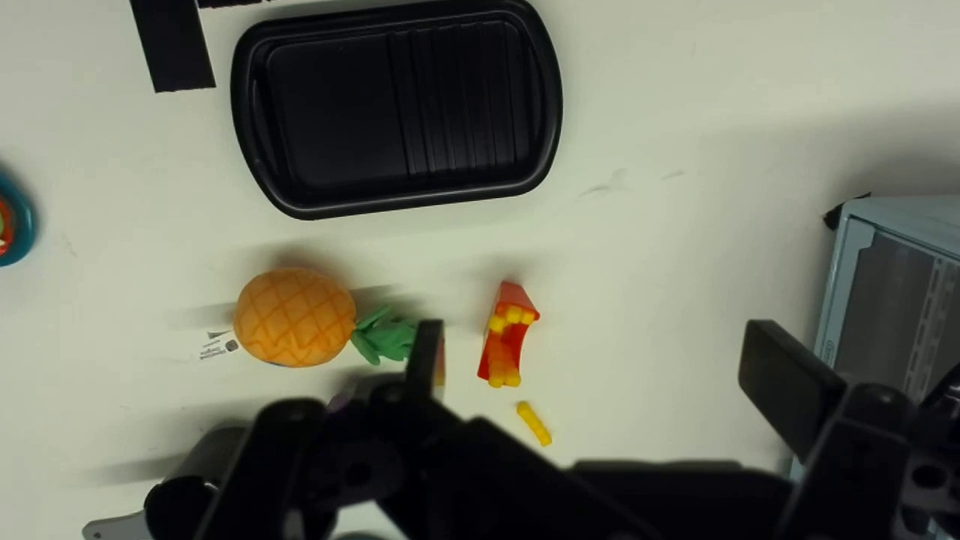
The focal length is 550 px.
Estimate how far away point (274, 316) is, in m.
0.438
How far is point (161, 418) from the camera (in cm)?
55.2
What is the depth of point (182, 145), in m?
0.463
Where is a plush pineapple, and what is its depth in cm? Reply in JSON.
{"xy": [295, 319], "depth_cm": 44.1}
